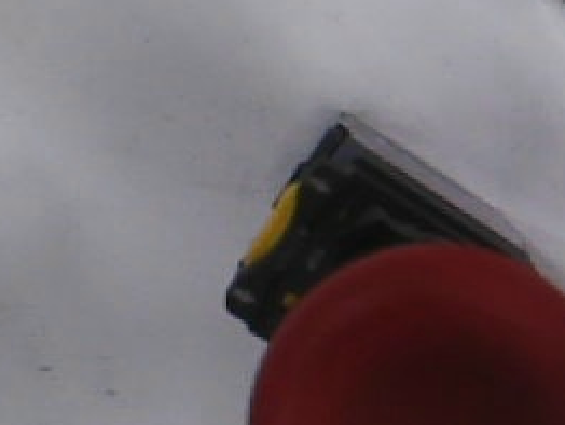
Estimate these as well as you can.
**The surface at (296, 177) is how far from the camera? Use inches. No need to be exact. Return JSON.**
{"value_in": 6}

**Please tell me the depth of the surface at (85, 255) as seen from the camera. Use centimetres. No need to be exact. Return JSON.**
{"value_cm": 18}

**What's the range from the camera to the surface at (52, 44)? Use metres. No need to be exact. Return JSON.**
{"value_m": 0.18}

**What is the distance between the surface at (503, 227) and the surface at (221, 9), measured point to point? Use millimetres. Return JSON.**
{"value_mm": 60}

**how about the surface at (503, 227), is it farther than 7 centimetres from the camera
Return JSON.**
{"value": true}

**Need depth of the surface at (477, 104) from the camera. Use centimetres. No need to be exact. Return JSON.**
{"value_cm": 18}

